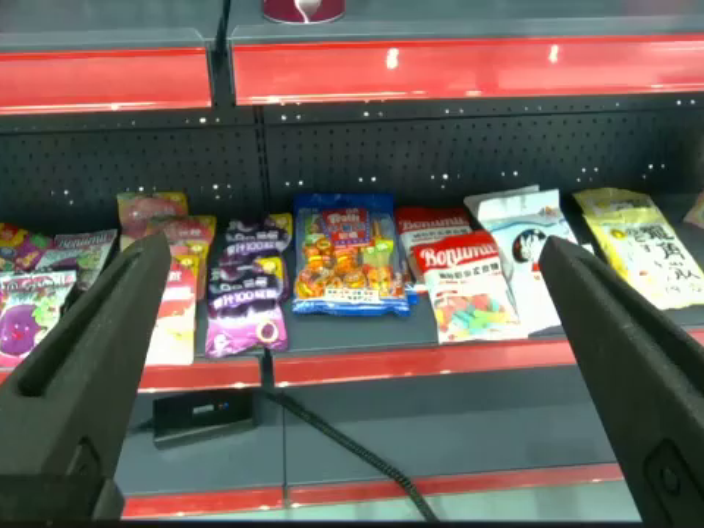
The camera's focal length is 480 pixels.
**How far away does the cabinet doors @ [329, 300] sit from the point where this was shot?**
not found

**Locate a red-and-white flat packet with one point.**
[456, 264]

